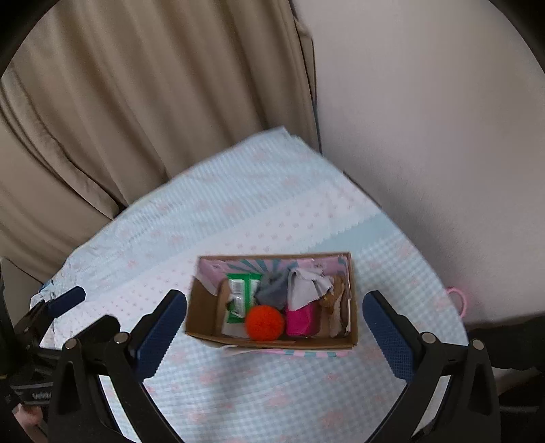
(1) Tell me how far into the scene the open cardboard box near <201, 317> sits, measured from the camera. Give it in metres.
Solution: Maybe 0.397 metres.
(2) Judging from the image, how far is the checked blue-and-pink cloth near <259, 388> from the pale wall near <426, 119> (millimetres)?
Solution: My estimate is 682 millimetres.
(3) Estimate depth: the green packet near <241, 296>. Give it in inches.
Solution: 15.5 inches.
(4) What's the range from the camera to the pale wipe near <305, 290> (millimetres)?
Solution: Somewhere near 357 millimetres.
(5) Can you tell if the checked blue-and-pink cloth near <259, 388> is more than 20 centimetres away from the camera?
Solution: Yes
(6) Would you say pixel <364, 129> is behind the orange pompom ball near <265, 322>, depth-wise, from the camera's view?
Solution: Yes
